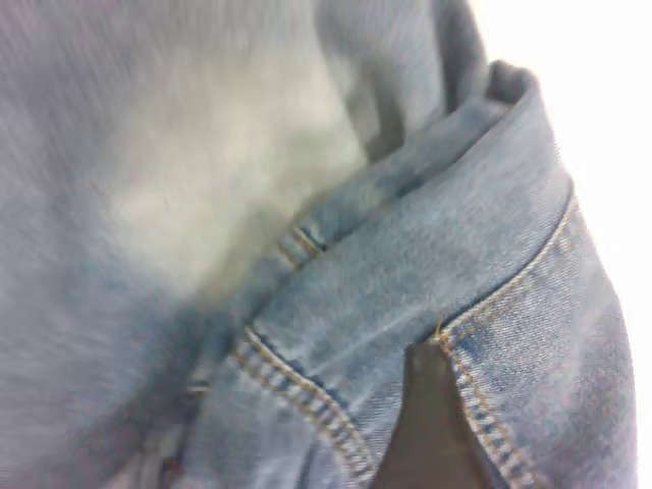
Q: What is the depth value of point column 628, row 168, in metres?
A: 0.315 metres
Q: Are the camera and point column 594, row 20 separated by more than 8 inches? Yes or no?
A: yes
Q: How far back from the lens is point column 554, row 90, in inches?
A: 11.1 inches
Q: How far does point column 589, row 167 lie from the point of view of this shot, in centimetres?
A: 30.1 centimetres
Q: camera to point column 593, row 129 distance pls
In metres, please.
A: 0.299 metres
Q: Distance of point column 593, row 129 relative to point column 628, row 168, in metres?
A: 0.033 metres
